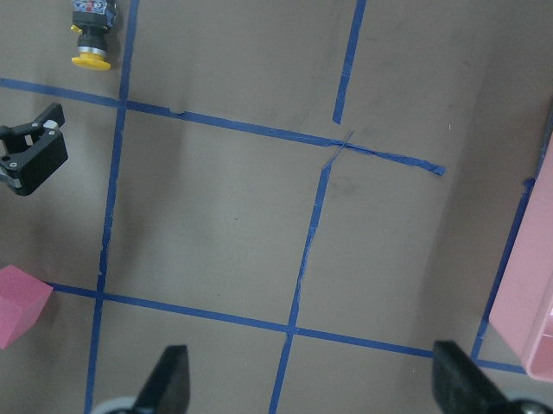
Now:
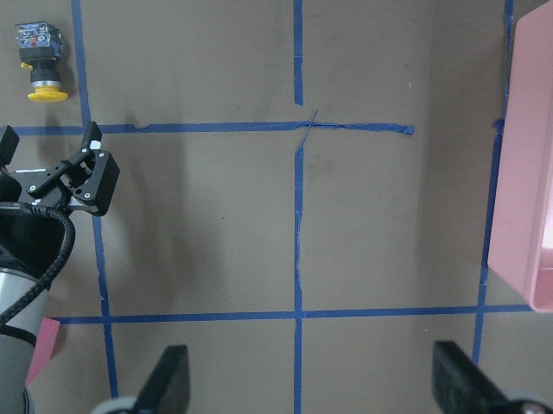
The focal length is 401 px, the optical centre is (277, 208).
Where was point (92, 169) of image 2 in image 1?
moved
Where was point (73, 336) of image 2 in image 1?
[61, 305]
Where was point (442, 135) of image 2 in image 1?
[471, 182]
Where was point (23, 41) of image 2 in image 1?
[79, 4]
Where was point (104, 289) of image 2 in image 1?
[104, 264]
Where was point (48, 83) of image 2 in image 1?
[94, 50]
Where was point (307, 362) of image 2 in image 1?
[288, 379]
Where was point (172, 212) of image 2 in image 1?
[188, 202]
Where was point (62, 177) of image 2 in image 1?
moved
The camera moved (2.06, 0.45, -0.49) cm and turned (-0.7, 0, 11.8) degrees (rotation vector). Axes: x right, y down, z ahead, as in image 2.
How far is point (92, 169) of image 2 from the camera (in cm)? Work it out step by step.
Same point in image 1: it moved, so can't triangulate
Depth by eye ≈ 38.6 cm
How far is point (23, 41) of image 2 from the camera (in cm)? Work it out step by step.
Same point in image 1: (79, 4)
Lens distortion: small
Without the rotation = (79, 4) rotated by (0.7, 0, -11.8) degrees = (40, 43)
Disparity in x = 40 − 23 = 17 px
Pixels from centre = 40 − 277 = -237 px
Depth = (focal length × move right − pixels from centre × move ahead) ÷ disparity = (401 × 2.06 − (-237) × (-0.49)) ÷ 17 = (826.06 − 116.13) ÷ 17 = 709.93 ÷ 17 = 41.8 cm
